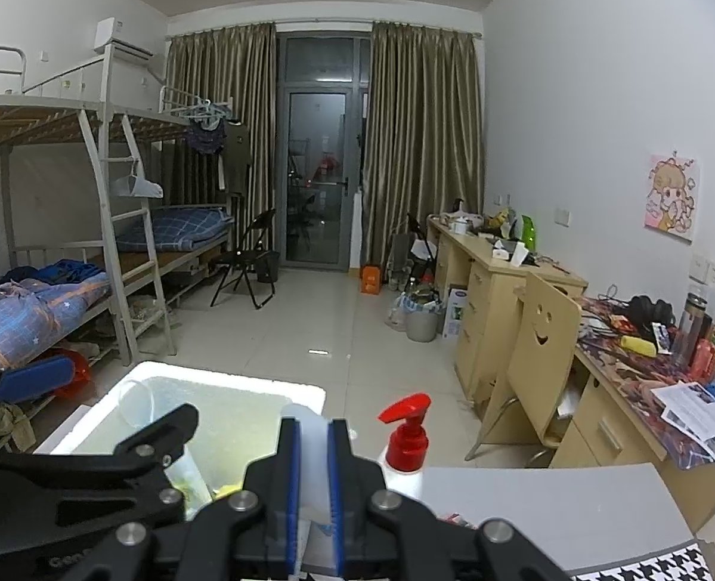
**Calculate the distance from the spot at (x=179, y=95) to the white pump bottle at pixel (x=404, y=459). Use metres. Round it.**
Roughly 4.2 metres.

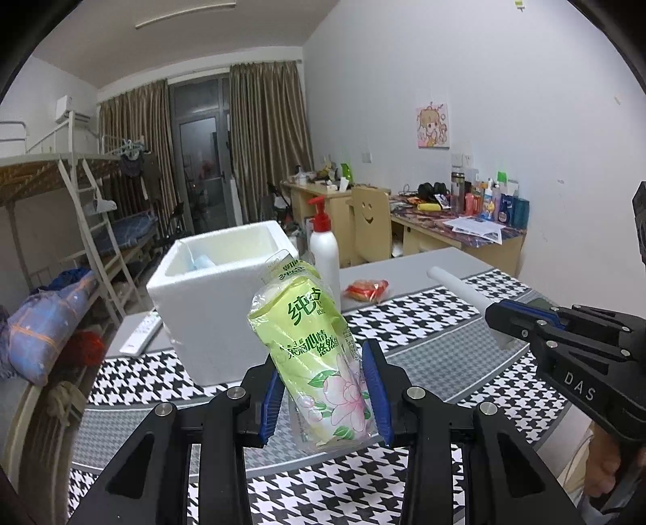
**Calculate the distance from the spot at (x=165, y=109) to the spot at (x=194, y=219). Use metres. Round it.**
Roughly 1.9 metres.

